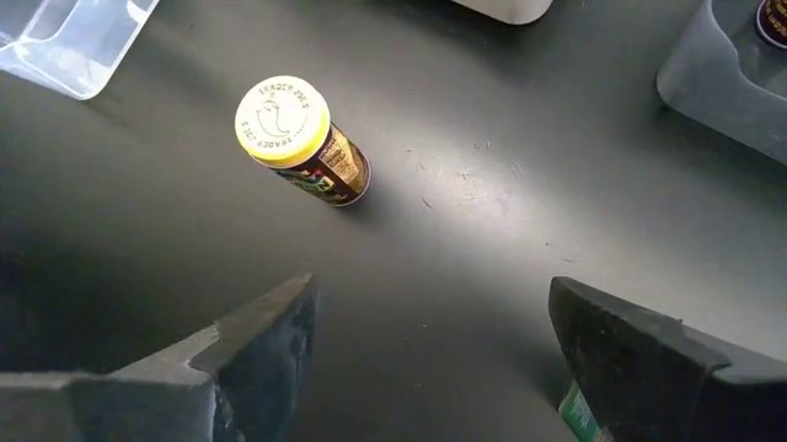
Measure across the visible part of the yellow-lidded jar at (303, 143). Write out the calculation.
Real size ~ 4.3 cm
Edges: (275, 172), (330, 118)
Size in pixels = sqrt((330 - 275)**2 + (172 - 118)**2) = 77 px
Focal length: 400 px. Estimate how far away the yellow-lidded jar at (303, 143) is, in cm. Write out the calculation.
Depth = focal length * real size / size in pixels = 400 * 4.3 / 77 = 22.3 cm
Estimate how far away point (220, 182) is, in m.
0.344
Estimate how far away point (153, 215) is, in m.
0.351
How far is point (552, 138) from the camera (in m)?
0.295
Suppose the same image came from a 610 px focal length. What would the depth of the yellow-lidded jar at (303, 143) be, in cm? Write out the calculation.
Depth = focal length * real size / size in pixels = 610 * 4.3 / 77 = 34.1 cm
